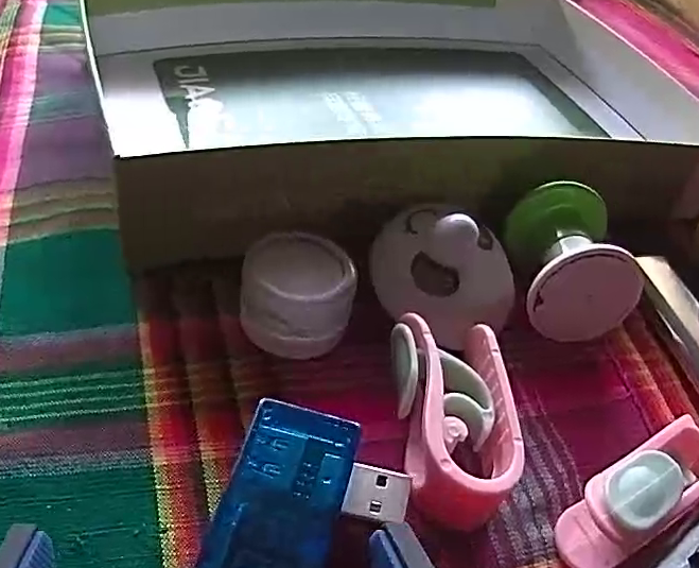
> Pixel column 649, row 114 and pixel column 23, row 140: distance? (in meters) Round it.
Approx. 0.27 meters.
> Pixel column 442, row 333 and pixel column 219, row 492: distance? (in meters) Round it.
Approx. 0.07 meters.
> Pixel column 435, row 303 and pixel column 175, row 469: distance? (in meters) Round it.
Approx. 0.07 meters.
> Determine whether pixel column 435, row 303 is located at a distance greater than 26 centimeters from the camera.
No.
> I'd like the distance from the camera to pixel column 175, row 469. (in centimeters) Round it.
Approx. 13 centimeters.
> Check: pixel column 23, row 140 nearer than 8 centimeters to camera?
No.
